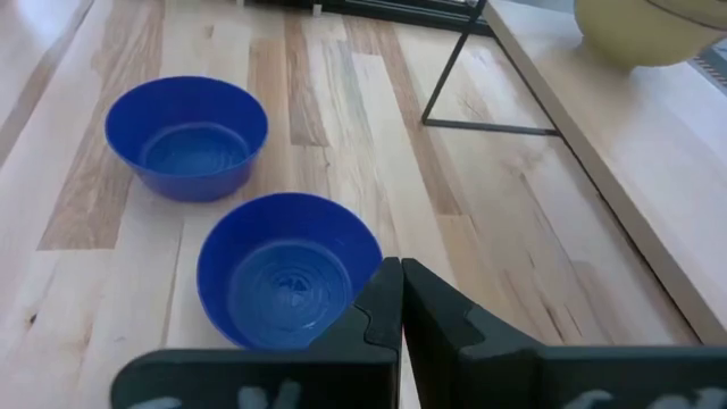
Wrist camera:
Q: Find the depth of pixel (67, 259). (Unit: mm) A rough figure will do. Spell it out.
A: two hundred fifty-two millimetres
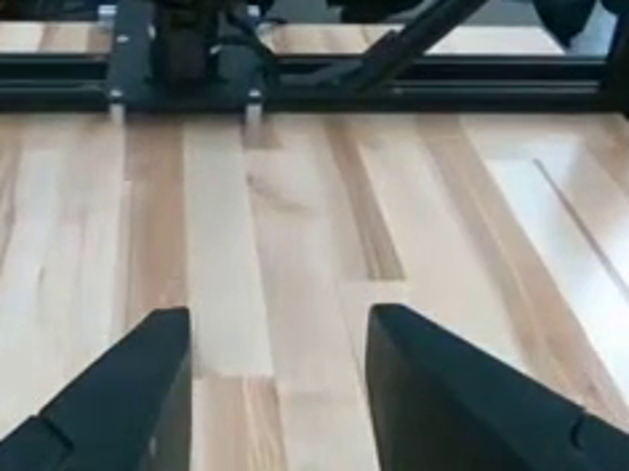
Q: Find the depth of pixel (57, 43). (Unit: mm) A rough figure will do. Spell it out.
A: seven hundred seventy-nine millimetres
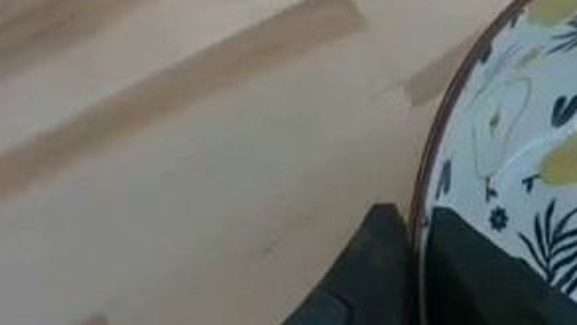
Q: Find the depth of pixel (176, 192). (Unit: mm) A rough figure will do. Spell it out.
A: one hundred sixty-four millimetres
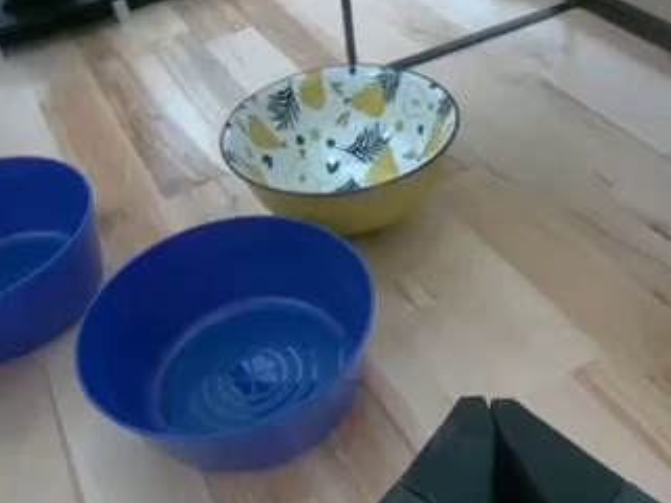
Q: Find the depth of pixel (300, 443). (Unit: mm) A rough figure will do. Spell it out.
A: two hundred sixty-six millimetres
